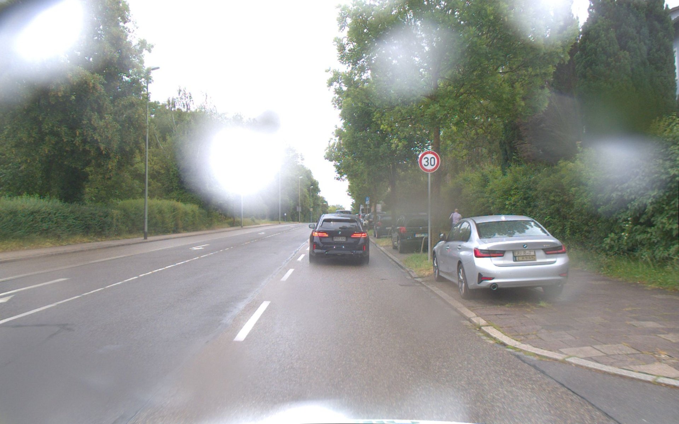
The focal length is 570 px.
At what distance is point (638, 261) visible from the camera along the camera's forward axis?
13.0m

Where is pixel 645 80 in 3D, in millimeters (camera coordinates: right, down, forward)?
(9616, -3925, 18256)

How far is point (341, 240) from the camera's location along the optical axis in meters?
16.9

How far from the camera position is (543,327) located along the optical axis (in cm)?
773

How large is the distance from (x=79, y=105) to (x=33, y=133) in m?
2.81

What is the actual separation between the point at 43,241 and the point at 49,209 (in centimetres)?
156

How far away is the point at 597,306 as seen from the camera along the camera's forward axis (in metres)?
9.15

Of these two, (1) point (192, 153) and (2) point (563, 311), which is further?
(1) point (192, 153)

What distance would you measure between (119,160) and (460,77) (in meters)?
21.2

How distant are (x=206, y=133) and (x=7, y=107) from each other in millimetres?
27754

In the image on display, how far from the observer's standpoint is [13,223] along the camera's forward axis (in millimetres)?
23994

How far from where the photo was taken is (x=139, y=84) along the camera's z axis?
111 ft

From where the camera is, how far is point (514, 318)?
9.22 m

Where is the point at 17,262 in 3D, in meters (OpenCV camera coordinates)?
(-11.16, 1.76, 19.44)

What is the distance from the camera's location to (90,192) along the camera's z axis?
120 feet

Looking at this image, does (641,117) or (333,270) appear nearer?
(333,270)

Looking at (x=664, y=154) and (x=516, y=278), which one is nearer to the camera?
(x=516, y=278)

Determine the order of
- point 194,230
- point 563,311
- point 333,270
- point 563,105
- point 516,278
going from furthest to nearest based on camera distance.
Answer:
point 194,230
point 563,105
point 333,270
point 516,278
point 563,311

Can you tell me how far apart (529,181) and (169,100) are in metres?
44.7

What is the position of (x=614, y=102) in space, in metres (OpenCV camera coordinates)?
(8.42, -3.15, 17.82)

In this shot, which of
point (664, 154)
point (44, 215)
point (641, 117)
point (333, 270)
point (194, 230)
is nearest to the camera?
point (664, 154)

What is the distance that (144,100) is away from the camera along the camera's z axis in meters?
31.6

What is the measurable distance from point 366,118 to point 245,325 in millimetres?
23515
